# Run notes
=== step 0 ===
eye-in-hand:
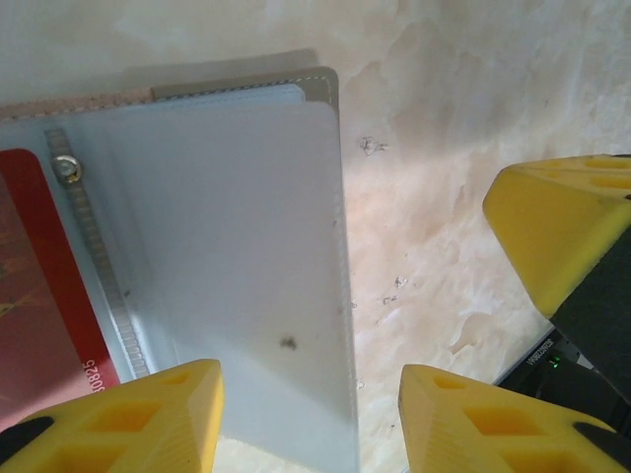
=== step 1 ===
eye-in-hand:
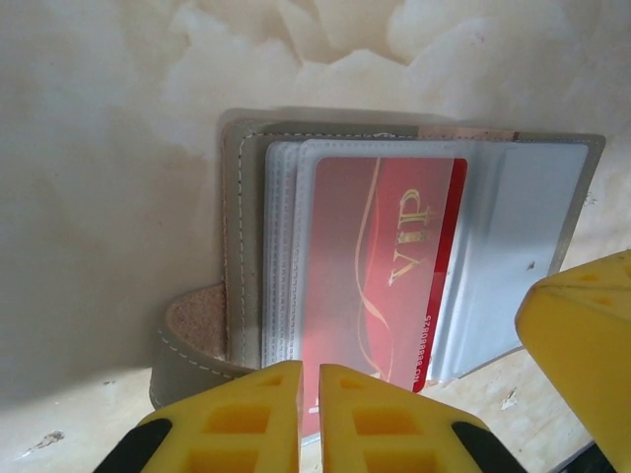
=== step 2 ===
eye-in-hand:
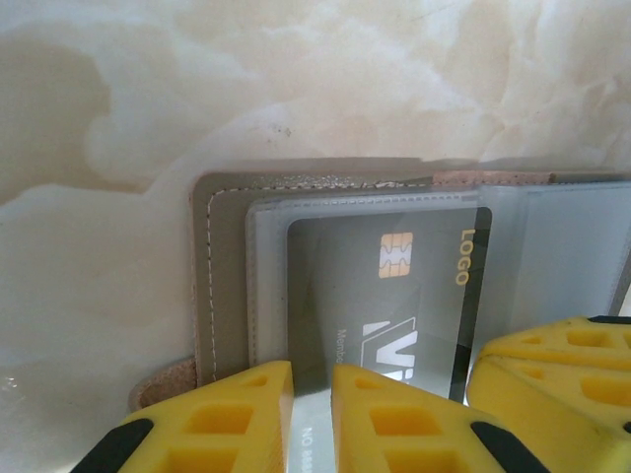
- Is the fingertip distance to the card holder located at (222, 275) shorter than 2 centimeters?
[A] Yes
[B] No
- B
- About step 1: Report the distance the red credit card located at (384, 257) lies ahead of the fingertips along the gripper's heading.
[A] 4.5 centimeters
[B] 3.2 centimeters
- B
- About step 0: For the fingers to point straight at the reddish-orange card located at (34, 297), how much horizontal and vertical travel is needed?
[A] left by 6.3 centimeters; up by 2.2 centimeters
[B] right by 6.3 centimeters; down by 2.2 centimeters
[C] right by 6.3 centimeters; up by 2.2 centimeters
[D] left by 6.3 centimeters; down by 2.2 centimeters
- A
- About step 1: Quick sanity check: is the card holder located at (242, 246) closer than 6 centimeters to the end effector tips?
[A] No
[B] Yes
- B
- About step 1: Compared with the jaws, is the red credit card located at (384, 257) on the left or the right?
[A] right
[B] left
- A
